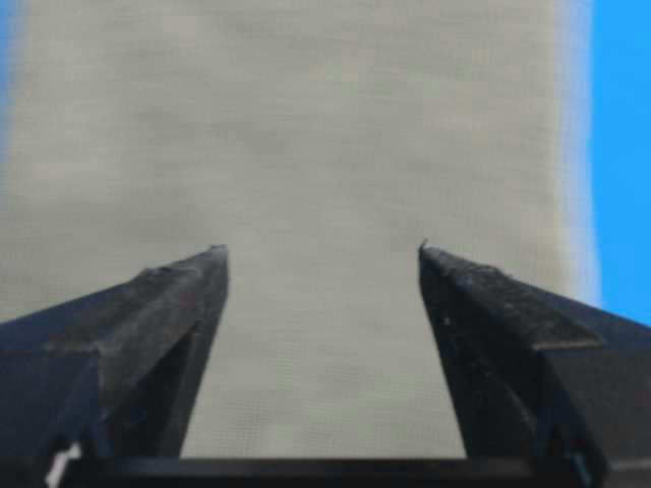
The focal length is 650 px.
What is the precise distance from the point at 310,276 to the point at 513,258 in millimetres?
86

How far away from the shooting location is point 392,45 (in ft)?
0.91

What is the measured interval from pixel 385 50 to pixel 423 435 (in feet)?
0.53

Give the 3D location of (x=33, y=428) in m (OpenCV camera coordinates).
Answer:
(-0.030, 0.020, 0.069)

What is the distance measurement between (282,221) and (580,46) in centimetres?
15.8

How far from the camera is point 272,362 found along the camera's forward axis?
258 mm

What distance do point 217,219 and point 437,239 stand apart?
0.301ft

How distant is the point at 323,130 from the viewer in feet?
0.88

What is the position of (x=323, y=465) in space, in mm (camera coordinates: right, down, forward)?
(1, 26, 74)

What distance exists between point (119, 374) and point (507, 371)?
56 millimetres

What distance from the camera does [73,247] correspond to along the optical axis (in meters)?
0.26

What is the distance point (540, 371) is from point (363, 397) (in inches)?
7.18

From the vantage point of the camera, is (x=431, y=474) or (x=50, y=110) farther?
(x=50, y=110)

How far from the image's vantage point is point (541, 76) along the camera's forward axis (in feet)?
0.93

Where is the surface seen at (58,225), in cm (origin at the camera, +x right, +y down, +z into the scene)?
(-10.3, -0.6, 25.9)

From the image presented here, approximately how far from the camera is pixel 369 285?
0.27 metres

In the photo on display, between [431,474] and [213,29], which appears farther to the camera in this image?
[213,29]

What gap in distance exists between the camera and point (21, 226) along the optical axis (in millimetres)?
258

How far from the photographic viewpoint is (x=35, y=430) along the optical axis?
6.9 cm

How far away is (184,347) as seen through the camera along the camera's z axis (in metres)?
0.13
